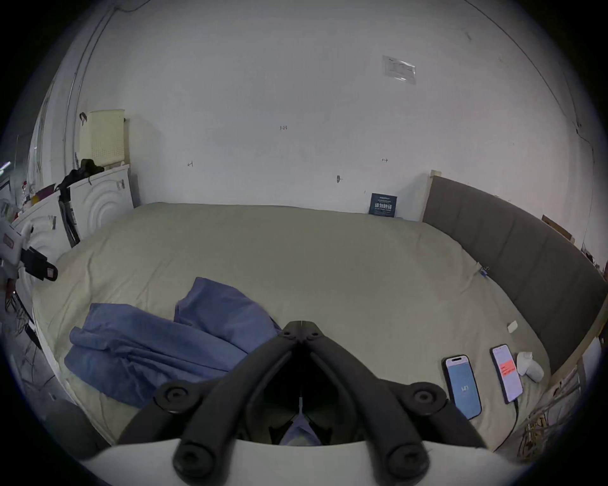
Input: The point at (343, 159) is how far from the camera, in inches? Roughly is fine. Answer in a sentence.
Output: The point at (343, 159) has a depth from the camera of 38in.
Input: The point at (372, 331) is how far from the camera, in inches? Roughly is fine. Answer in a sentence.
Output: The point at (372, 331) has a depth from the camera of 13in.
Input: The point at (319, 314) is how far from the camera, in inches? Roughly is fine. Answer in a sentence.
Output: The point at (319, 314) has a depth from the camera of 14in.
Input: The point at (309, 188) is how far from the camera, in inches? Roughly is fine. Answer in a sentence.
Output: The point at (309, 188) has a depth from the camera of 41in.
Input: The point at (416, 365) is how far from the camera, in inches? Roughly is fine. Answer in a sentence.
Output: The point at (416, 365) has a depth from the camera of 10in.
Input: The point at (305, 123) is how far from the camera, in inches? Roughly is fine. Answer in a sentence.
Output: The point at (305, 123) has a depth from the camera of 34in.
